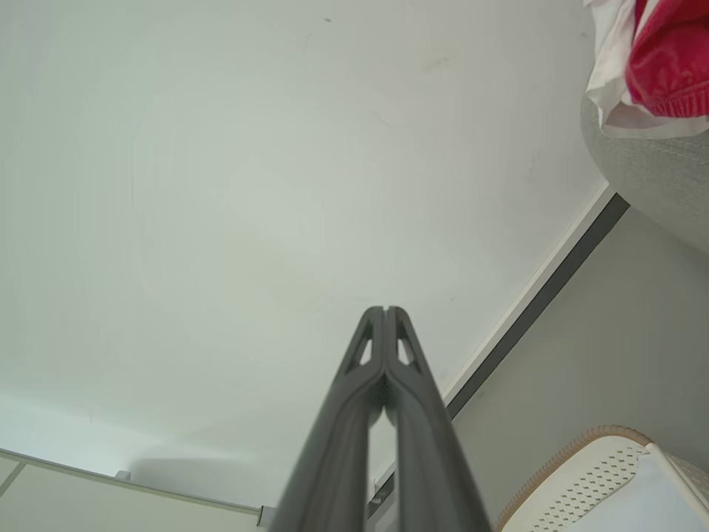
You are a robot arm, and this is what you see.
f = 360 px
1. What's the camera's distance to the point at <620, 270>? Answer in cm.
Approx. 59.2 cm.
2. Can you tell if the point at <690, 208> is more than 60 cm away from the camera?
No.
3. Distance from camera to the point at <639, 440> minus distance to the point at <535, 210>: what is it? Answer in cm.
Approx. -31.7 cm.
